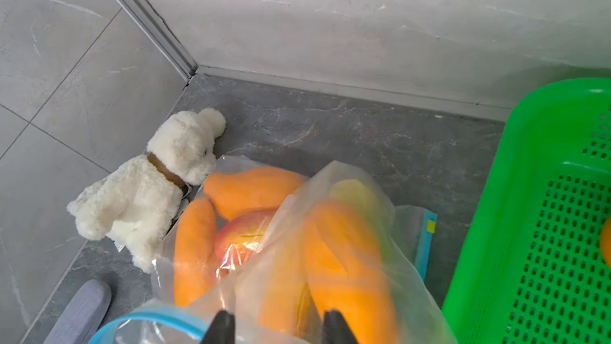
Right now, the green basket near (x=545, y=125) is fourteen inches from the gripper tips.
